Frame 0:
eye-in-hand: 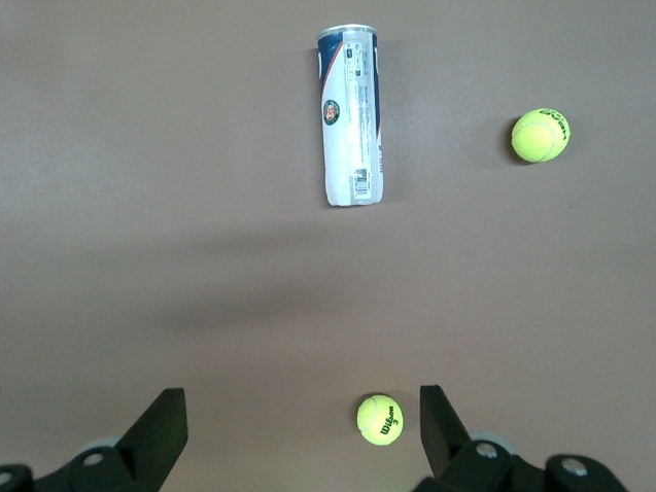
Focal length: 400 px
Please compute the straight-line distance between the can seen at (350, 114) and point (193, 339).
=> 40.3 cm
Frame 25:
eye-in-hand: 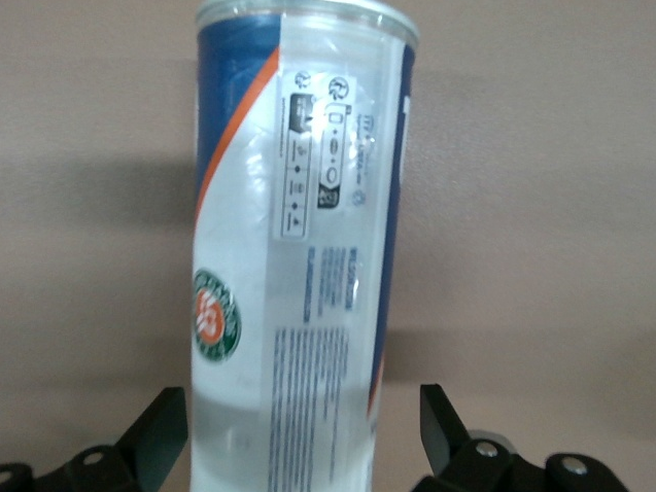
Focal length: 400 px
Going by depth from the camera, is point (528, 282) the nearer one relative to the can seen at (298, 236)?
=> No
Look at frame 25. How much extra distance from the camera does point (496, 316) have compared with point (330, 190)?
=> 8.4 cm
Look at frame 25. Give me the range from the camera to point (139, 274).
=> 18.0 cm
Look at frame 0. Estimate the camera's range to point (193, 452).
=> 64.3 cm
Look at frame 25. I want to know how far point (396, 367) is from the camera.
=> 19.4 cm
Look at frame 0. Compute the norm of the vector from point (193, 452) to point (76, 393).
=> 20.7 cm
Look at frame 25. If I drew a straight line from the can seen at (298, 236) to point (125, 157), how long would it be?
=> 10.9 cm
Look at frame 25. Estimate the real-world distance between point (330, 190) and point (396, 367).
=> 11.9 cm
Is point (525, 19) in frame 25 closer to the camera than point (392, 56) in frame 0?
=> Yes
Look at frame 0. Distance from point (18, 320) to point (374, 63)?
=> 64.2 cm
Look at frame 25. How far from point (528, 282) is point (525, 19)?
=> 11.7 cm
